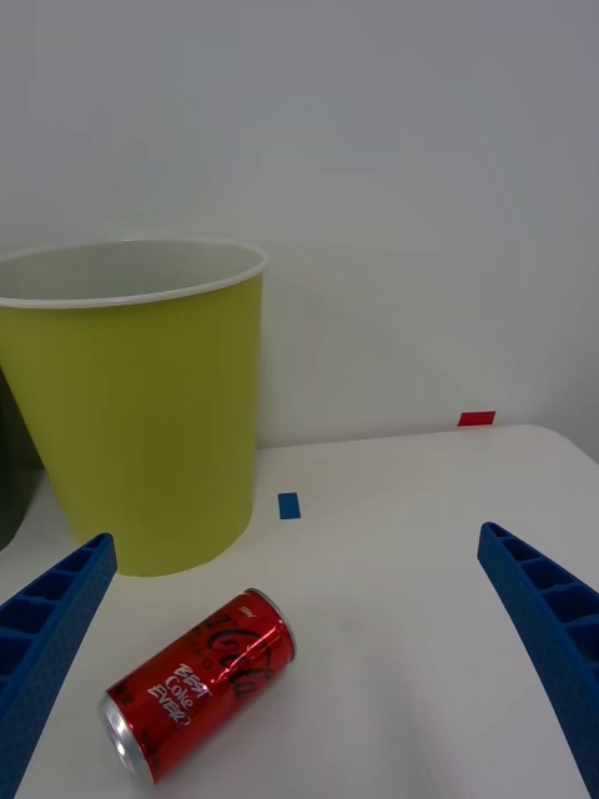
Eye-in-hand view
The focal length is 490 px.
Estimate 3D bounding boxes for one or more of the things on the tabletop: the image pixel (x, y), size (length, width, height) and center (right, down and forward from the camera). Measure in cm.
1. red soda can: [164, 709], [10.4, 4.1, 5.2], [-5.3, 16.6, 27.6] cm

